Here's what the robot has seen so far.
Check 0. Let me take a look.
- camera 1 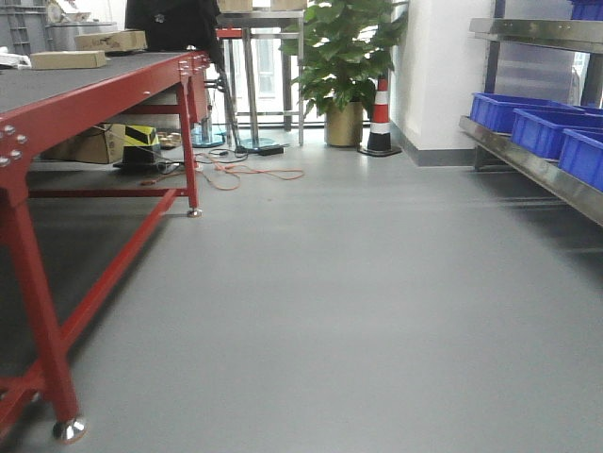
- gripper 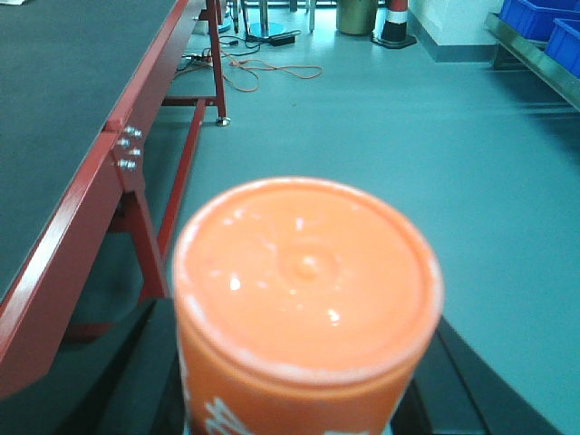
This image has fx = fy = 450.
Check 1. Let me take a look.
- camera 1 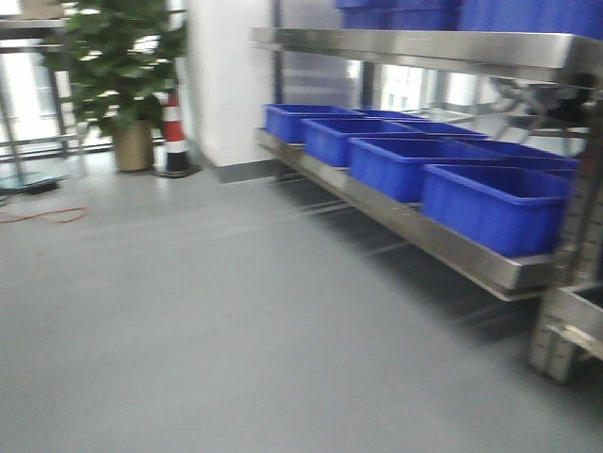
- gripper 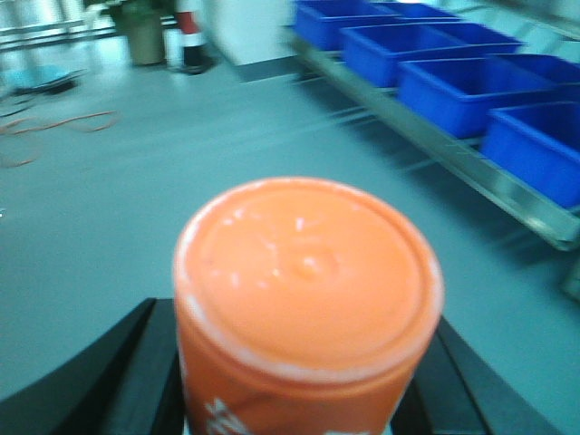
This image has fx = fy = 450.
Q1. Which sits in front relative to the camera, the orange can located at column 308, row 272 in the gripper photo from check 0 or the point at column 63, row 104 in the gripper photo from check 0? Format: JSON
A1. {"result": "orange can located at column 308, row 272 in the gripper photo from check 0"}

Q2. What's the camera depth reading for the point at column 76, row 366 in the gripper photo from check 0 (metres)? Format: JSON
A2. {"result_m": 0.082}

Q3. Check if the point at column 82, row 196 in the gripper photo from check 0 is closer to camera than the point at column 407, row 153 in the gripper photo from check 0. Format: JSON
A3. {"result": true}

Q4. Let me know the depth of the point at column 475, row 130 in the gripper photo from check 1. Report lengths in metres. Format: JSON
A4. {"result_m": 1.682}

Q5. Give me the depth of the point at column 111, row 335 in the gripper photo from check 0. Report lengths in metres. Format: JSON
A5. {"result_m": 0.095}

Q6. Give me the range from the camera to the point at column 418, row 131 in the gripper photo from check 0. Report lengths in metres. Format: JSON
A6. {"result_m": 2.559}

